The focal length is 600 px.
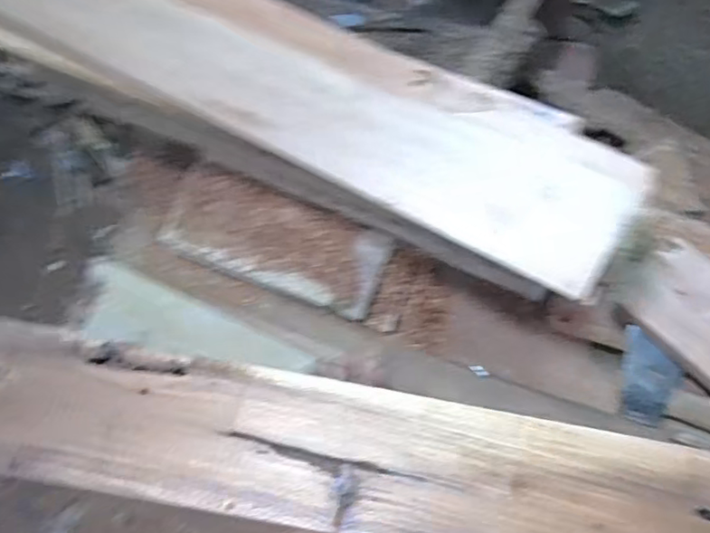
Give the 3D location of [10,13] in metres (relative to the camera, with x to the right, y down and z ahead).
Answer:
(-0.293, -0.219, 0.623)

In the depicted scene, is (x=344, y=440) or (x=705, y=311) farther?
(x=705, y=311)

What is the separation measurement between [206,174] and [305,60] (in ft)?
1.25

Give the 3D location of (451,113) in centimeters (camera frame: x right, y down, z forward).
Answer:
(7.6, -11.5, 46.4)

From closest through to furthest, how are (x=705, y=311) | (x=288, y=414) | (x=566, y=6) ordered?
(x=288, y=414) < (x=705, y=311) < (x=566, y=6)

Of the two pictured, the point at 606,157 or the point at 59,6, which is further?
the point at 59,6

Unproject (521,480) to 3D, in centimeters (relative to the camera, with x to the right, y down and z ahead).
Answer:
(11.9, 15.3, 40.9)

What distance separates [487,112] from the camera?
0.45m

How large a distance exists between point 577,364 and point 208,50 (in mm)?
507

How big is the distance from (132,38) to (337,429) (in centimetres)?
36.1

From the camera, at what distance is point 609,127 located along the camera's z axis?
115.7cm

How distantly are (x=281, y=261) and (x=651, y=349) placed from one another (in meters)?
0.45

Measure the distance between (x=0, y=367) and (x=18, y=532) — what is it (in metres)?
1.34

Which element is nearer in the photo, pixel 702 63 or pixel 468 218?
pixel 468 218

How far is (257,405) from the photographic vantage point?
1.491ft

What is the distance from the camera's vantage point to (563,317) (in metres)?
0.68

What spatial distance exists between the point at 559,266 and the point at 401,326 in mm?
354

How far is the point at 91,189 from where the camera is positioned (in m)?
1.66

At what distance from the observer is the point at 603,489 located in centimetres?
39.5

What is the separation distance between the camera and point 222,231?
79.7 cm

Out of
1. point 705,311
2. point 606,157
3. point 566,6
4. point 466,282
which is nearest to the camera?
point 606,157

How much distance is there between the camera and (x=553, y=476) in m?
0.41

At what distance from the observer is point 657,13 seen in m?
1.51
